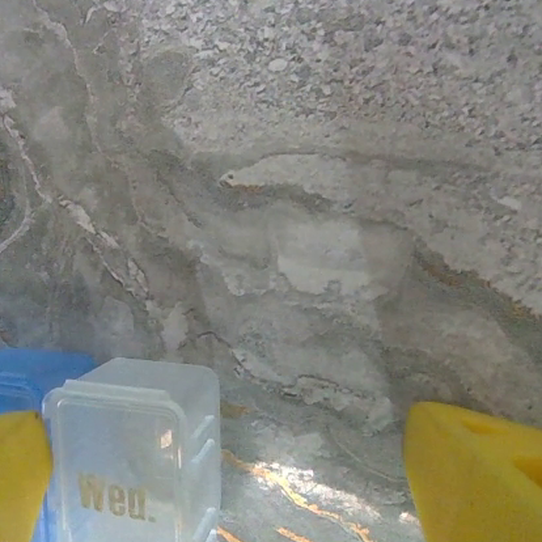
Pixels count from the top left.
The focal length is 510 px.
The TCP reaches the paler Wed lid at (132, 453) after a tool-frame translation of 1.7 centimetres left, 0.2 centimetres down and 0.3 centimetres back.
